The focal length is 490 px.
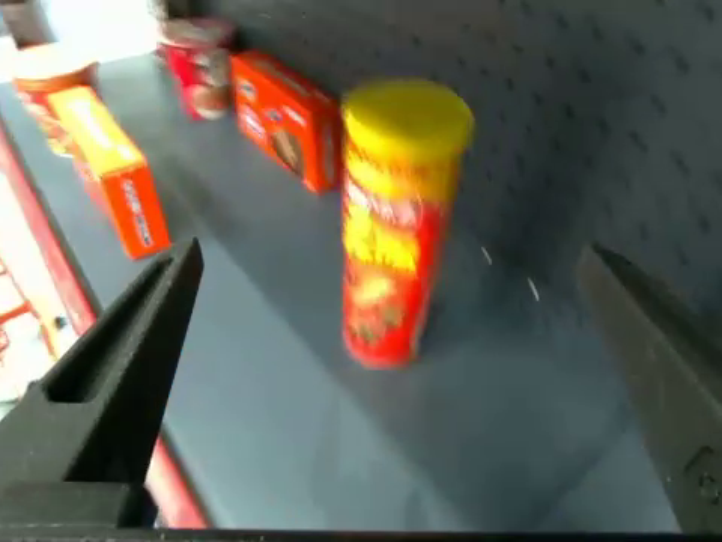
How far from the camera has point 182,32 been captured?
59.8 cm

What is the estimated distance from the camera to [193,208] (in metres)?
0.525

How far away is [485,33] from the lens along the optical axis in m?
0.394

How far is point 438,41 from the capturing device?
43.2 centimetres

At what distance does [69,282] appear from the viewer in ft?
1.466

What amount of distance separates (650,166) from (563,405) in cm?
18.9

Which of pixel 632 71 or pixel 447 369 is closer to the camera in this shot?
pixel 632 71

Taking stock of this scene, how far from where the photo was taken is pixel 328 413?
374mm

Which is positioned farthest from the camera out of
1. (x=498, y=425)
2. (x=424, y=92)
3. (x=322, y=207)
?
(x=322, y=207)

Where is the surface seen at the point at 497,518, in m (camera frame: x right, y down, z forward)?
(0.090, 0.165, 0.327)

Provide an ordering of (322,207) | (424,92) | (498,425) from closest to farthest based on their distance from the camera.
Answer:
(424,92) → (498,425) → (322,207)

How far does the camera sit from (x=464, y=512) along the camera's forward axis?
32.8 centimetres

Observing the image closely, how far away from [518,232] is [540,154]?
81 millimetres

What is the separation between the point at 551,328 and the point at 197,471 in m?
0.308

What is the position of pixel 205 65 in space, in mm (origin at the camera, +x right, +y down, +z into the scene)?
(-190, -251, 598)

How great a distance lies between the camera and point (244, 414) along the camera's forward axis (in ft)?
1.214

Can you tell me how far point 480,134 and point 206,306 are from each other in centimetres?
28.8

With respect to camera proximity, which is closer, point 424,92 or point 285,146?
point 424,92

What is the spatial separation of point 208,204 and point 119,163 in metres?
0.131

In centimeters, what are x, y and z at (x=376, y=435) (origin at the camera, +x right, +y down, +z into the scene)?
(1.1, 12.2, 36.3)

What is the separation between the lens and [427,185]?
0.903 ft

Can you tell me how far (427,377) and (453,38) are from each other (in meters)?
0.286

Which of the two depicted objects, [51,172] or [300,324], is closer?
[300,324]
